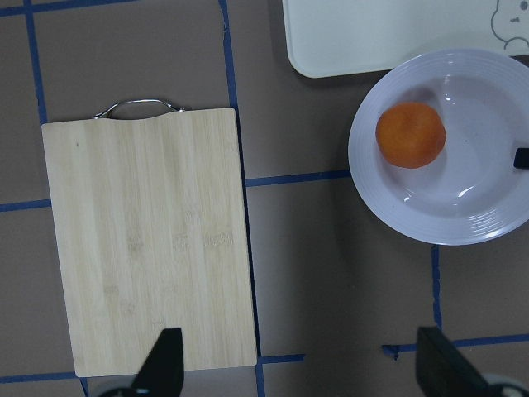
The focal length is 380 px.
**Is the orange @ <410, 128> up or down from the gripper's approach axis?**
up

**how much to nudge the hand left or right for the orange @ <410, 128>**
right 142 millimeters

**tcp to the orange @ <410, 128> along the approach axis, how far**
272 millimeters

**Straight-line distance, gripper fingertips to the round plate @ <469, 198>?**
400 millimeters

